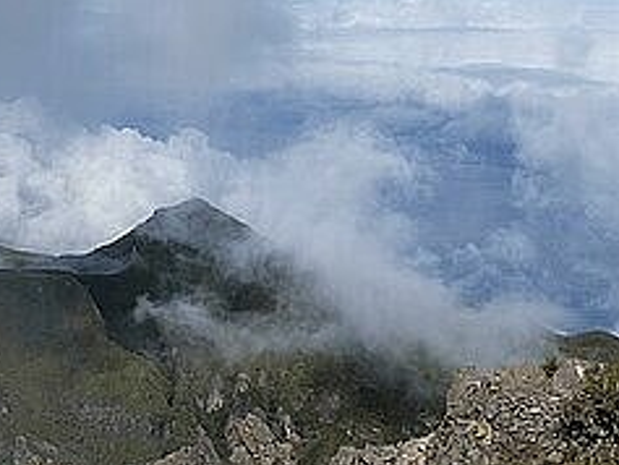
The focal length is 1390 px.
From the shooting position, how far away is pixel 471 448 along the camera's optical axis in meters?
49.7

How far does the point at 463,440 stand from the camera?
165ft

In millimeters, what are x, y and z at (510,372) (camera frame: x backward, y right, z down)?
(-53803, 7688, 5378)

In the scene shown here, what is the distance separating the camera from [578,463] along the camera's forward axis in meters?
45.1

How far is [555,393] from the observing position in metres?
51.0

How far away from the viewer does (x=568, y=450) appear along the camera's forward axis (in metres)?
47.4

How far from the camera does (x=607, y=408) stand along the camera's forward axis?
4868cm

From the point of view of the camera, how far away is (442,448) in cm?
5114

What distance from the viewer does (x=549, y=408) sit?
50.3m

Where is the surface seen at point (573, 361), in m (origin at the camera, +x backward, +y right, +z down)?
(-53.64, 10.04, 4.95)

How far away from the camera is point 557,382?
2032 inches
